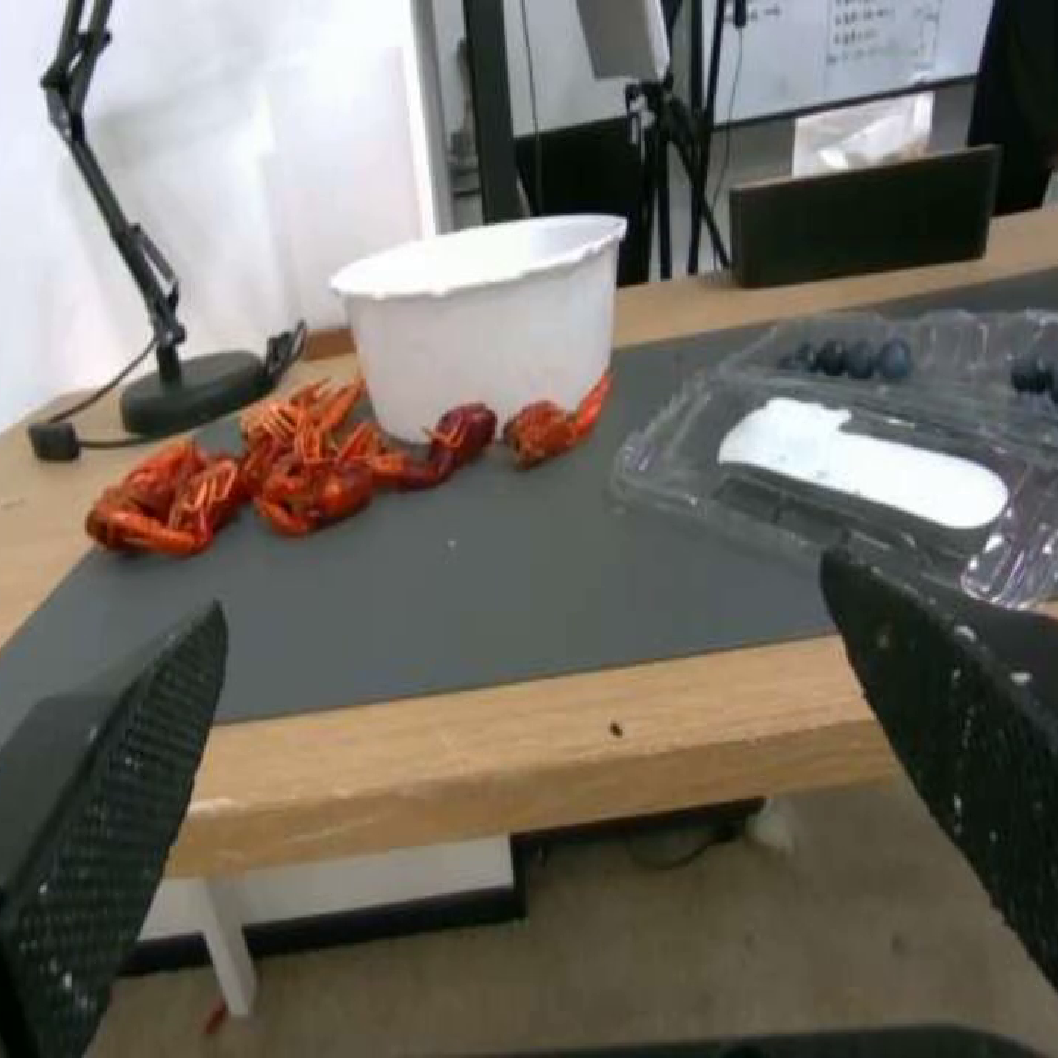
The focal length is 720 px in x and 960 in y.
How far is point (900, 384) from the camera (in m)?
0.414
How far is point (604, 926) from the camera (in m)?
1.115
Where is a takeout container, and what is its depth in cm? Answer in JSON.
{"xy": [1049, 366], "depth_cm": 37.0}
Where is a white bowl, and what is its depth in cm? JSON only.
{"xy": [481, 337], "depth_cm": 45.6}
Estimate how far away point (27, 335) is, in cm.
86.2
